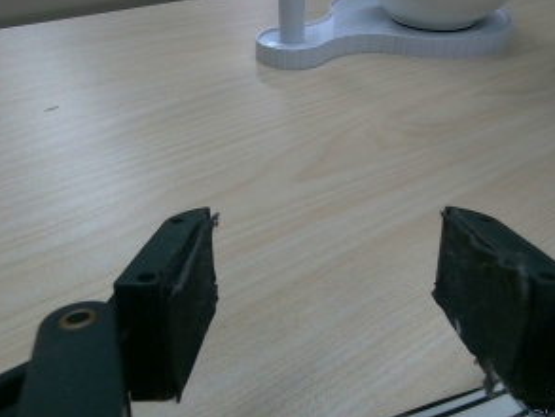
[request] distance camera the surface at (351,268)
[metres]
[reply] 0.165 m or so.
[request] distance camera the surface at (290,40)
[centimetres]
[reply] The depth is 31.4 cm.
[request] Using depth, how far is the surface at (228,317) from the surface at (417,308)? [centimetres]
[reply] About 6.9 cm, straight-line.
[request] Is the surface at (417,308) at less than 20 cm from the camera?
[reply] Yes.
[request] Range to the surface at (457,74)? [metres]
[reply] 0.309 m, roughly.
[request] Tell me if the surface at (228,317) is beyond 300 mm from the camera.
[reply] No.
